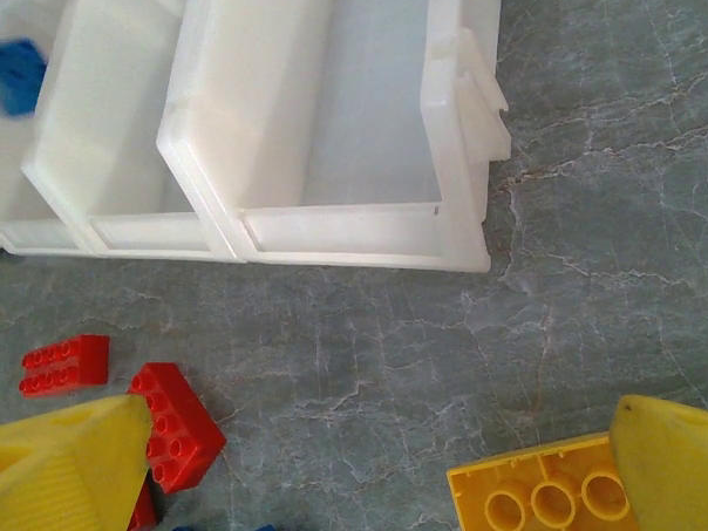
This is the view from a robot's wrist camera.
Say the move that gets the fingers lined up with the red brick at (176, 426). (Unit: inches) Format: JSON Count right and up as positive.
=> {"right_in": -4.1, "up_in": -4.4}
L/R offset to the yellow brick at (533, 502) from the tips in inches? Format: JSON Positive means right.
=> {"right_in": 1.9}
Which vertical adjustment, up or down in the camera picture, aims the jaws straight at the yellow brick at (533, 502)? Format: JSON
=> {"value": "down"}
Compute the distance along the gripper's forward axis from the finger tips to the three-bin tray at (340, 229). (Unit: inches) Format: JSON
=> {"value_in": 3.9}
Does the TCP fall short of the yellow brick at (533, 502) after 2 in along its heading? Format: JSON
=> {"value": false}
what is distance of the red brick at (176, 426) to the camera
(Unit: inches) Format: JSON
=> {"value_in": 9.2}
